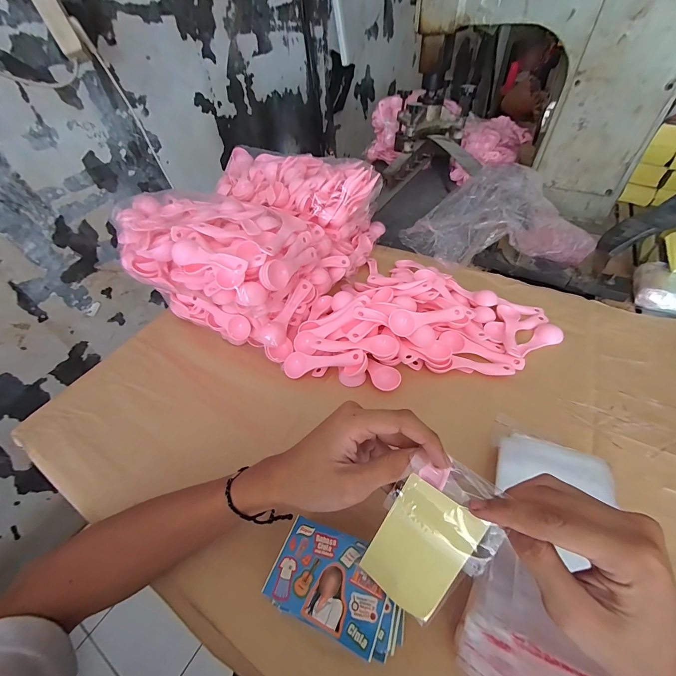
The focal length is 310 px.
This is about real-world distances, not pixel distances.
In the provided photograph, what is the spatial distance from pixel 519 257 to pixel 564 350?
8.09 inches

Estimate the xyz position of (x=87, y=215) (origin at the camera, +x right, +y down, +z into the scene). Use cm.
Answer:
(-66.9, -32.6, 83.5)

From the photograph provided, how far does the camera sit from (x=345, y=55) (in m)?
1.229

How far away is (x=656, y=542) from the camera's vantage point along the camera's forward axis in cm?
17.0

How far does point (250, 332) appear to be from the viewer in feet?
1.490

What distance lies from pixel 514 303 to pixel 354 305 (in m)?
0.270

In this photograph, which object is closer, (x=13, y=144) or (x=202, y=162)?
(x=13, y=144)

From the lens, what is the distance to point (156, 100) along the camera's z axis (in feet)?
2.842

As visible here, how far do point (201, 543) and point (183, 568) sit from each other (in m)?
0.034

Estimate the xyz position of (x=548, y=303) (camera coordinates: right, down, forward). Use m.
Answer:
(0.342, -0.055, 0.508)

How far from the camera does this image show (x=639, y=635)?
16.2cm

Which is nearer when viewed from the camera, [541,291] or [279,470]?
[279,470]

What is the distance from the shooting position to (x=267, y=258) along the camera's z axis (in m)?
0.389

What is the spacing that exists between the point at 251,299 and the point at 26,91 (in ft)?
2.631

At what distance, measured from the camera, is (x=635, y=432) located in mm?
343

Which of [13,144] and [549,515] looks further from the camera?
[13,144]

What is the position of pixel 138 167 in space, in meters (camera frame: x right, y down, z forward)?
(-0.561, -0.479, 0.877)

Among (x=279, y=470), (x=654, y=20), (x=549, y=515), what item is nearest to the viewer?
(x=549, y=515)

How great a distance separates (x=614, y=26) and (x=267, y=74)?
1035 millimetres

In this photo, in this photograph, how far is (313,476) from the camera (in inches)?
8.84

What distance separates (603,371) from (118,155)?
1158 millimetres

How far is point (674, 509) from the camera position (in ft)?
0.963

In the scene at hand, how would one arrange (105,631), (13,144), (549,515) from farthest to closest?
(105,631)
(13,144)
(549,515)
